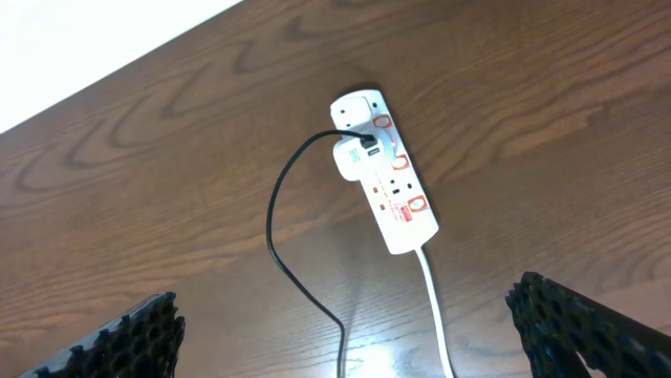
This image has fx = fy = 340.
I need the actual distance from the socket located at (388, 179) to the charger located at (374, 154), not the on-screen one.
44 millimetres
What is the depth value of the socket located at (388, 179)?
415 millimetres
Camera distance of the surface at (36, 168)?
568 millimetres
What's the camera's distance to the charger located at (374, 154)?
387 millimetres
